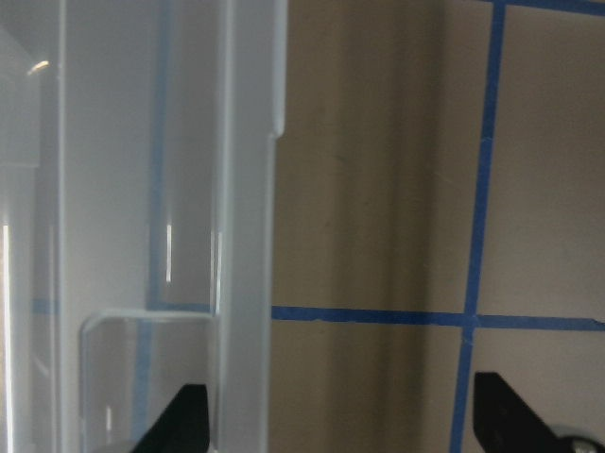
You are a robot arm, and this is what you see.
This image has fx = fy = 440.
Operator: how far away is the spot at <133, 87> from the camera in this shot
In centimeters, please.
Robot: 29.4 centimeters
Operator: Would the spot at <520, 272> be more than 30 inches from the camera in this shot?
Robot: No
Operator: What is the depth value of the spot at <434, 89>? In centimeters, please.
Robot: 31.6 centimeters
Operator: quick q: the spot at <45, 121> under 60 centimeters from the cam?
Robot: Yes
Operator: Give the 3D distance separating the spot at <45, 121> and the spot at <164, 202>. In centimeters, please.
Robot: 9.3 centimeters
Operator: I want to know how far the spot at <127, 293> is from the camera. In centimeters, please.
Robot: 30.4 centimeters
